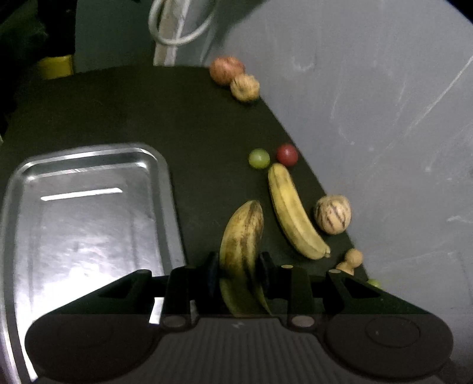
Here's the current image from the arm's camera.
Give the 3D coordinates of the bruised banana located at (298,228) relative to the camera origin, in millimeters, with the axis convention x right, y up, z backward.
(64, -27, -231)
